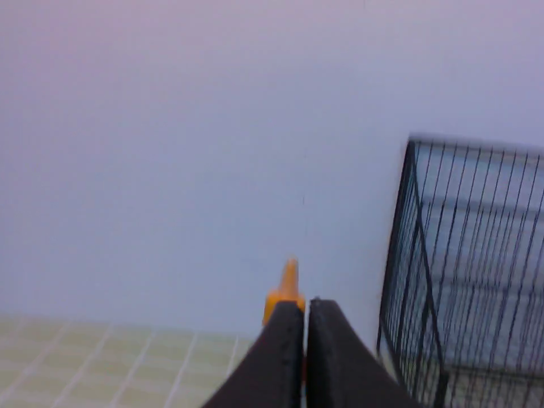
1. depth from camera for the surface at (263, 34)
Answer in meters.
0.493 m
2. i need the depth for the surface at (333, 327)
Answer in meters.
0.098 m
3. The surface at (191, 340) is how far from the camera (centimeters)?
59.1 cm
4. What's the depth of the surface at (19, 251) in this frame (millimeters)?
583 mm
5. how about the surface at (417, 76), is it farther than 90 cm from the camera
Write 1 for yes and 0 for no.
0
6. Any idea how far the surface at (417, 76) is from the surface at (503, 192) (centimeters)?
16.7 cm
